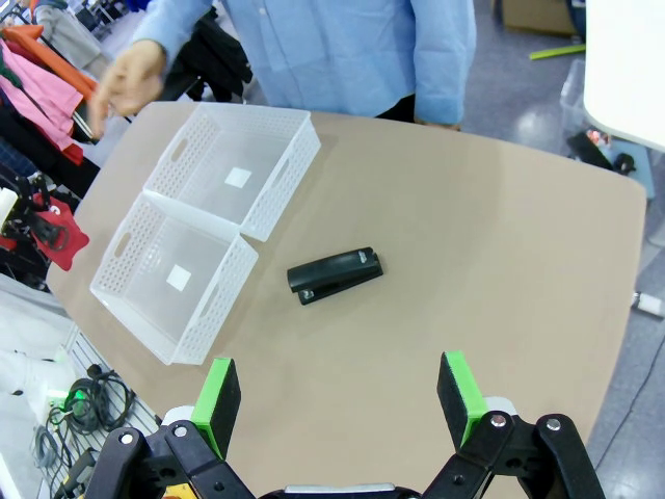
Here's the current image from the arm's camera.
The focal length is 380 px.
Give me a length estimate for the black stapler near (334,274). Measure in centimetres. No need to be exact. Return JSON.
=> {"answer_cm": 12}
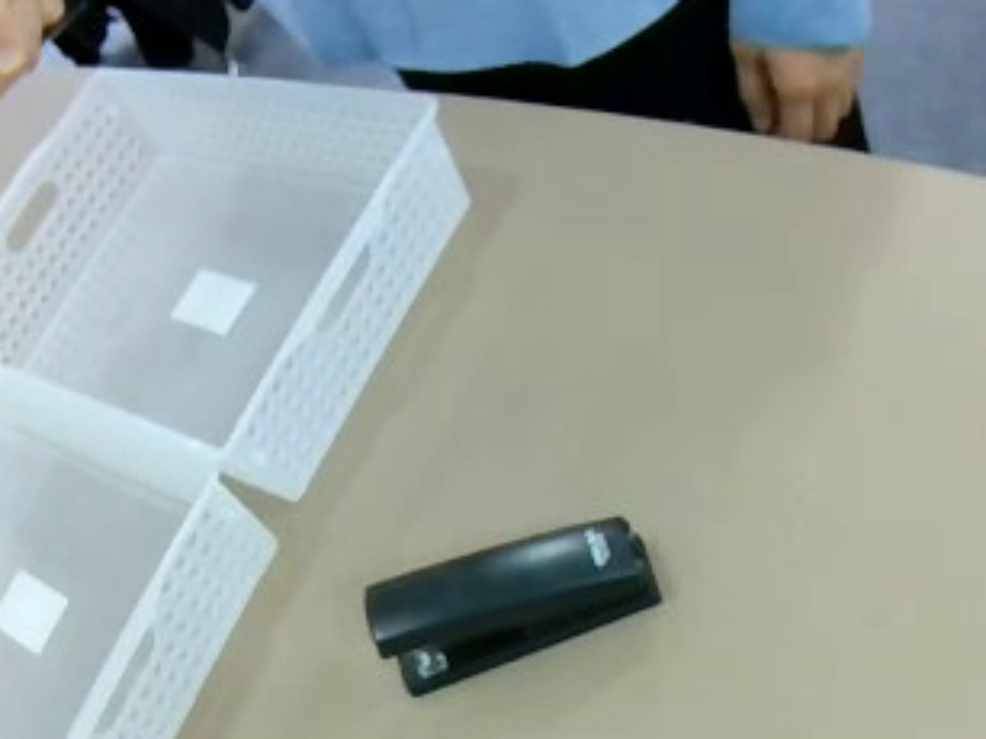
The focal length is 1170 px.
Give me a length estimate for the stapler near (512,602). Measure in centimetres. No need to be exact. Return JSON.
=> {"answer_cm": 12}
